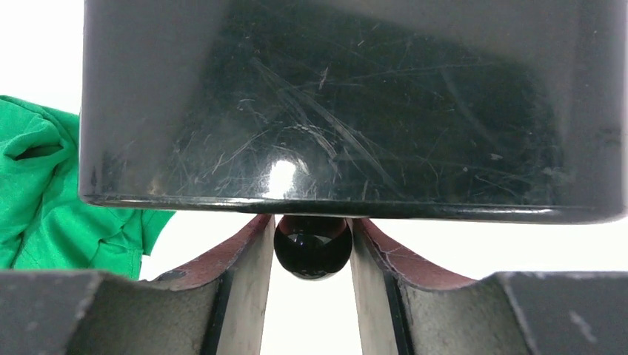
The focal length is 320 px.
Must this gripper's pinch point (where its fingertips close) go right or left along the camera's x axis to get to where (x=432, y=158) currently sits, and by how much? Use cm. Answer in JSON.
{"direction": "right", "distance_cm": 3.4}

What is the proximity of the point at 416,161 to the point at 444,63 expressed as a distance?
0.028m

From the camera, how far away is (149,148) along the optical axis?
0.341 feet

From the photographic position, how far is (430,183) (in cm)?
8.6

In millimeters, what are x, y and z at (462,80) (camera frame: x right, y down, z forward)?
(41, -27, 86)

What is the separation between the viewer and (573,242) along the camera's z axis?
0.769 ft

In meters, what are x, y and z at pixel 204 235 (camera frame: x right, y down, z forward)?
(-0.102, 0.054, 0.304)

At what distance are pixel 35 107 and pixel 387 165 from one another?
407 mm

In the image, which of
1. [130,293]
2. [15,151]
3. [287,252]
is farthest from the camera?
[15,151]

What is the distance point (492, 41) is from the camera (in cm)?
8.5

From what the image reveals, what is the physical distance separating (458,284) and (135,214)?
32.1cm

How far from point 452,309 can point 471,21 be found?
0.257ft

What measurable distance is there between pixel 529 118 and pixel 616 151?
2.2 cm

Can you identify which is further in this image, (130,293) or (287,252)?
(287,252)

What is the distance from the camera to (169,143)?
0.103 metres

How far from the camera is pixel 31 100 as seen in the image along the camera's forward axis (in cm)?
35.4

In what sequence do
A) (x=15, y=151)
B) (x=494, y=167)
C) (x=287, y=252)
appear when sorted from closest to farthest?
(x=494, y=167)
(x=287, y=252)
(x=15, y=151)

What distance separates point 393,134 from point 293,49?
0.130ft

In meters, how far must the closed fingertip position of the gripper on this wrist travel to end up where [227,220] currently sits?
0.170

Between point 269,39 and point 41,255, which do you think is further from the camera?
point 41,255

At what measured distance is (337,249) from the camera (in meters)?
0.123

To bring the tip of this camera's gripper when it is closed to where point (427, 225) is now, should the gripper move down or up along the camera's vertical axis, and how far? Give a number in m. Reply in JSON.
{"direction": "down", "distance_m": 0.021}

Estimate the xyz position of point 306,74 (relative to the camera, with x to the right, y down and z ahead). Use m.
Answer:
(-0.002, -0.031, 0.095)

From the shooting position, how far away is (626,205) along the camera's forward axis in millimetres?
81

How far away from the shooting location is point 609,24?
83mm

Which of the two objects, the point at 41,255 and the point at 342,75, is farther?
the point at 41,255

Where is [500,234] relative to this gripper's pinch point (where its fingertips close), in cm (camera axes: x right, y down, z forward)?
(14.7, 2.6, 9.6)
